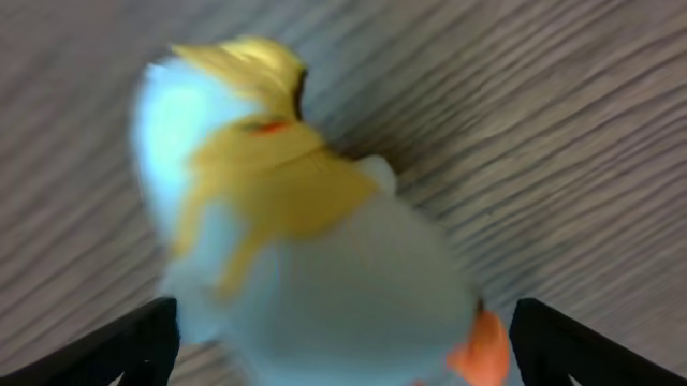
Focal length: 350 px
> The surface at x=247, y=110 is how far from the camera (cm)? Answer in JSON.
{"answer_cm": 13.0}
> Distance between the surface at x=96, y=242 and the surface at x=384, y=75 please
[cm] Answer in JSON.
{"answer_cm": 14.6}
> I want to know how far the surface at x=627, y=221 is from the surface at x=379, y=117. [cm] Answer in JSON.
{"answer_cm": 12.4}
> Give me the range from the camera to the surface at x=360, y=49. [cm] Answer in JSON.
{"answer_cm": 14.1}
> how far the surface at x=100, y=18 from the surface at x=247, y=110
[cm] Answer in JSON.
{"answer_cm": 7.2}
> How far back from the lens is the surface at x=100, y=18 (cm)? Answer in JSON.
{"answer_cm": 13.6}
> Tell me the distance from the viewpoint to the surface at x=627, y=221. [cm] Answer in JSON.
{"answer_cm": 15.8}
